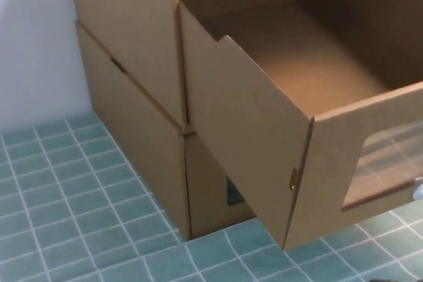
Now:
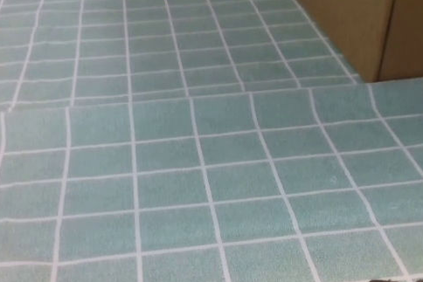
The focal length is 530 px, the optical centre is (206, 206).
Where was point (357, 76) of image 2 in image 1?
[177, 231]
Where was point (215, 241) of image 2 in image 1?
out of view
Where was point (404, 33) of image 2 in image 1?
[201, 206]
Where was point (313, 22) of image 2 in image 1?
[139, 176]
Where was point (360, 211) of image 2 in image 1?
out of view
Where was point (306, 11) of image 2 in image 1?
[132, 165]
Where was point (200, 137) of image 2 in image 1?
out of view
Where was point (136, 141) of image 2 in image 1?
out of view
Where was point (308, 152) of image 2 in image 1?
out of view
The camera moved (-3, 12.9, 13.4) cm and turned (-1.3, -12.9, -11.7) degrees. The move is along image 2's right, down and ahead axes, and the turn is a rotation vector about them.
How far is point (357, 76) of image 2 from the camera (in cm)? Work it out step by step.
Same point in image 1: (177, 231)
Lens distortion: small
With the camera's turn undone = (177, 231) rotated by (1.3, 12.9, 11.7) degrees = (293, 225)
Parallax in y = 225 - 76 = 149 px
Pixels from centre = 225 - 206 = 19 px
Depth = (focal length * move down - pixels from centre * move ahead) / parallax = (530 * 12.9 - 19 * 13.4) / 149 = (6837 - 254.6) / 149 = 6582.4 / 149 = 44.2 cm
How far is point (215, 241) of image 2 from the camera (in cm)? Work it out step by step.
Same point in image 1: out of view, so can't triangulate
Depth by eye ~ 30.4 cm
